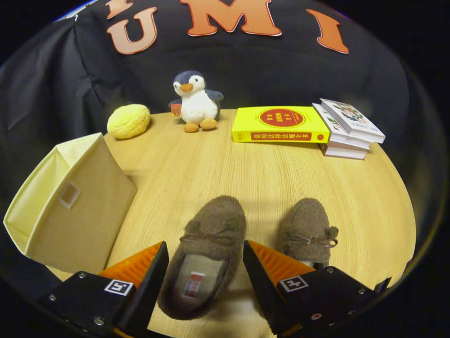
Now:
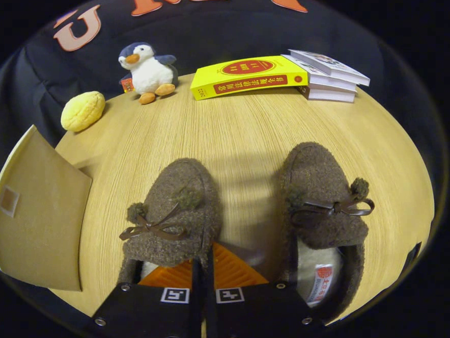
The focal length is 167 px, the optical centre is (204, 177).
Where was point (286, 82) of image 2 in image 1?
[309, 139]
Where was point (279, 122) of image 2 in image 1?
[295, 174]
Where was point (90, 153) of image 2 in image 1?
[134, 164]
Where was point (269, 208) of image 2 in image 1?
[273, 235]
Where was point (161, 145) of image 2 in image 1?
[202, 176]
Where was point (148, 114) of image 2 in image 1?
[191, 144]
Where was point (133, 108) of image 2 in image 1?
[177, 133]
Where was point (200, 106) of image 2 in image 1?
[237, 148]
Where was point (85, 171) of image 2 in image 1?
[131, 180]
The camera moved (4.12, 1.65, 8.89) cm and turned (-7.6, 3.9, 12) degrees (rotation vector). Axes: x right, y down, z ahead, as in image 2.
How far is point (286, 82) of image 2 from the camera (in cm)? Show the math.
Match in image 1: (309, 139)
Lens distortion: too large to triangulate
Estimated depth: about 26.6 cm
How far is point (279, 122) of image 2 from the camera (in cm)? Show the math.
Match in image 1: (295, 174)
Lens distortion: too large to triangulate
Estimated depth: about 25.1 cm
